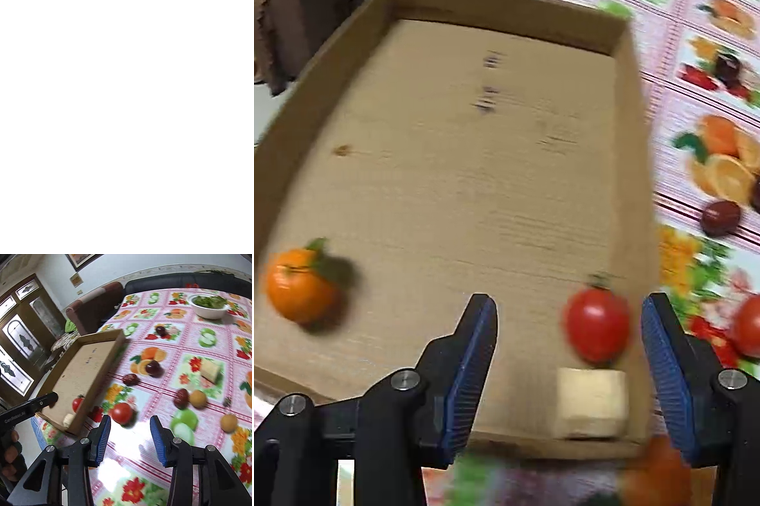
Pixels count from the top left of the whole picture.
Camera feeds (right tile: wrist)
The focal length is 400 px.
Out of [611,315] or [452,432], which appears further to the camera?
[611,315]

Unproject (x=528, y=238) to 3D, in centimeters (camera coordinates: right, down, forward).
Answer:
(1.1, -0.7, 20.7)

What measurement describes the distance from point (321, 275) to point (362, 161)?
8.8cm

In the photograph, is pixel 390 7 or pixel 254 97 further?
pixel 254 97

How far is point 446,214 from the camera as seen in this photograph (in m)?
0.209

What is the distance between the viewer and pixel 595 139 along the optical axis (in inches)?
9.63

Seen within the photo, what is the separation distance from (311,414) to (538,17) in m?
0.306

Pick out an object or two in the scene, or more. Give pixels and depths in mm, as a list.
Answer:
- cardboard box (485, 37): 285 mm
- tomato (596, 324): 161 mm

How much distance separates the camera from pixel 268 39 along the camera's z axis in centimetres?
112.1

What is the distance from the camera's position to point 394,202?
8.30 inches

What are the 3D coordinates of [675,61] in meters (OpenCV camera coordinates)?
(0.147, -0.168, 0.300)

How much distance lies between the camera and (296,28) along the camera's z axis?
3.543ft

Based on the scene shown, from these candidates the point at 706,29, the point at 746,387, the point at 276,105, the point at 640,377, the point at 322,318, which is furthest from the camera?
the point at 276,105

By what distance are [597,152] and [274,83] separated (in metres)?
1.548

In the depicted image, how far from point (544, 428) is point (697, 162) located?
0.654 ft

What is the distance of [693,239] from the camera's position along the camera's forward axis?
21.9 centimetres

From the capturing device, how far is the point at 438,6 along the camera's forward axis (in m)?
0.278

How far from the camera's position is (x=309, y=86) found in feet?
0.692
